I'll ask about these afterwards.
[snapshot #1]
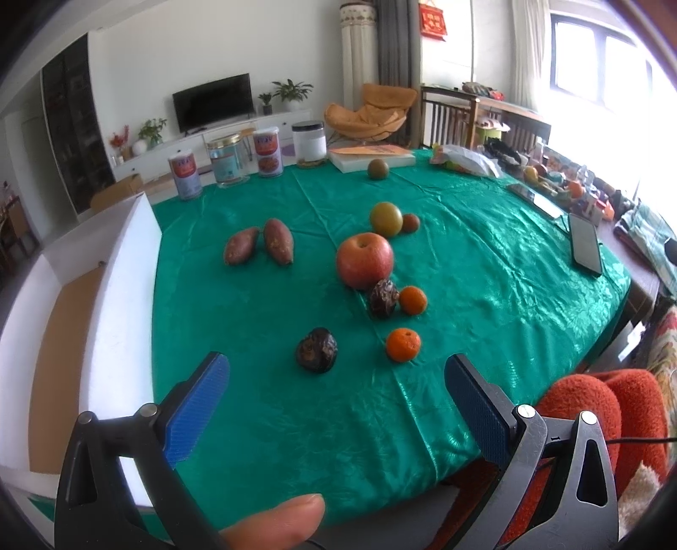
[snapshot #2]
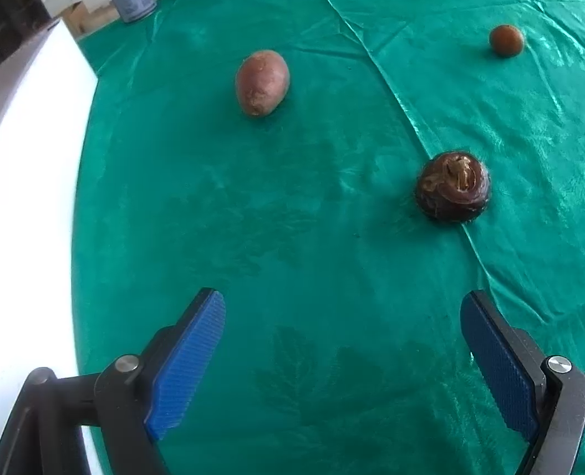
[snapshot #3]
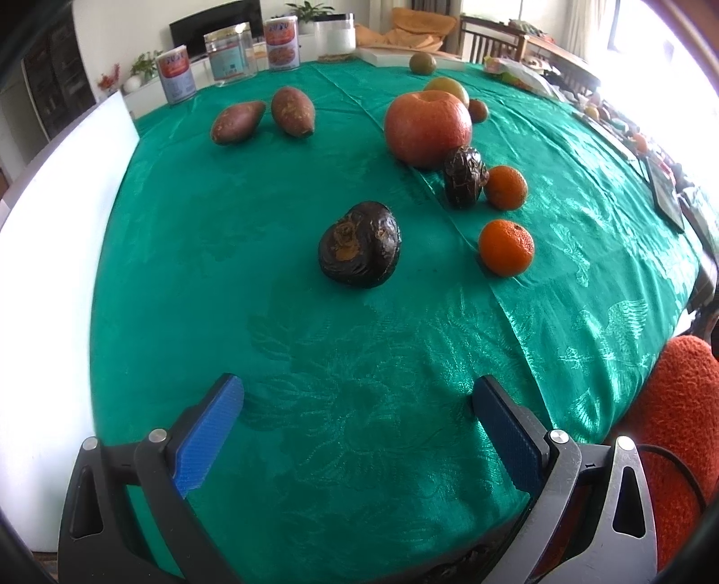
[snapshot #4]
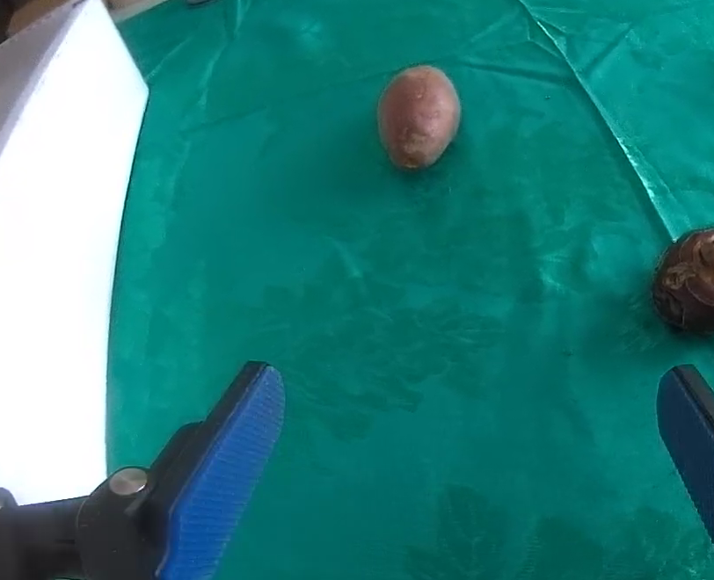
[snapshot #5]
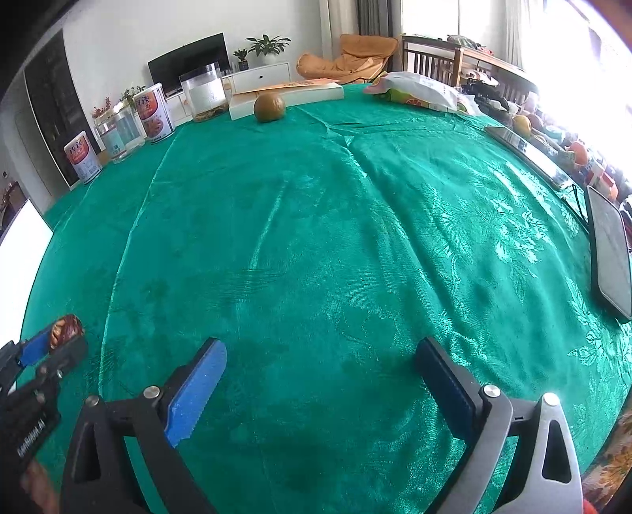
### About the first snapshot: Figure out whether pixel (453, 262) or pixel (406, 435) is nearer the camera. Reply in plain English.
Pixel (406, 435) is closest.

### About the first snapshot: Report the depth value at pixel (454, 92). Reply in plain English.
5.3 ft from the camera.

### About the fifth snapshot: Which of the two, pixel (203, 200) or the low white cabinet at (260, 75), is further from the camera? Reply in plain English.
The low white cabinet at (260, 75) is further.

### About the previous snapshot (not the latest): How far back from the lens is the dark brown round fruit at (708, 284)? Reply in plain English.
About 0.5 ft.

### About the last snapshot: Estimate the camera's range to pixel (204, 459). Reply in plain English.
Pixel (204, 459) sits about 0.3 ft away.

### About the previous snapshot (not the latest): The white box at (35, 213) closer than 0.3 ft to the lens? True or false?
false

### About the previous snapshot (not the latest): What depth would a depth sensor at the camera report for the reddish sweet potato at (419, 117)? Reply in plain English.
The camera is 0.8 ft from the reddish sweet potato at (419, 117).

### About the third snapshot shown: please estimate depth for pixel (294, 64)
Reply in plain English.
Roughly 1.3 ft from the viewpoint.

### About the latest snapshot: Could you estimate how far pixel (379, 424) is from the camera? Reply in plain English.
Looks like 0.3 ft.

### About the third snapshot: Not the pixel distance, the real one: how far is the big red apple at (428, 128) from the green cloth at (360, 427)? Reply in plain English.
Straight line: 0.6 ft.

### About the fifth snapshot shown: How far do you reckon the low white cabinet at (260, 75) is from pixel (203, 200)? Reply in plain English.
Best guess: 8.7 ft.

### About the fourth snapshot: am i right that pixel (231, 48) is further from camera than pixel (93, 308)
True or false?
true

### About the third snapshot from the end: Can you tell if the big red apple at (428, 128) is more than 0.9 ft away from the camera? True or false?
false

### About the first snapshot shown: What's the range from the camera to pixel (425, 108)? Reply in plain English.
About 6.7 ft.

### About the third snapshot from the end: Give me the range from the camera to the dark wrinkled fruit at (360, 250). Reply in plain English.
0.4 ft.

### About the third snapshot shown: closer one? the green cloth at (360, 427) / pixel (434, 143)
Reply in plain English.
I'd say the green cloth at (360, 427).

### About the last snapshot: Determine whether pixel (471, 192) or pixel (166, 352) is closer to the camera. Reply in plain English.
Pixel (166, 352) is nearer.

